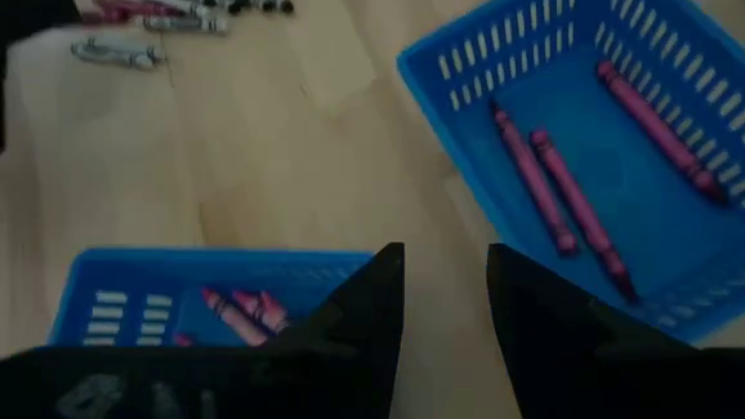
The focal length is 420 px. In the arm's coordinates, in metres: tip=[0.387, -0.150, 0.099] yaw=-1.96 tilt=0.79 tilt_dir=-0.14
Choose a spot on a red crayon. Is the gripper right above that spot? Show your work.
Red crayon: at (634, 102)
Going straight down, the gripper lands at: (487, 311)
Gap right in the picture ≈ 0.080 m
Gap up in the picture ≈ 0.094 m
Picture right, in the arm's axes = (cos(yaw), sin(yaw)) = (cos(-1.96), sin(-1.96)) = (-0.379, -0.925)
Picture up, in the arm's axes = (-sin(yaw), cos(yaw)) = (0.925, -0.379)
Move = gap right × picture right + gap up × picture up = 0.080 × (-0.379, -0.925) + 0.094 × (0.925, -0.379) = (0.057, -0.110) m
Target = tip + move = (0.387, -0.150) + (0.057, -0.110) = (0.444, -0.260) m
Distance to move = √(0.057² + (-0.110)²) = 0.124 m
Lined up (within 0.02 m)? 0.124 ≥ 0.02, so no
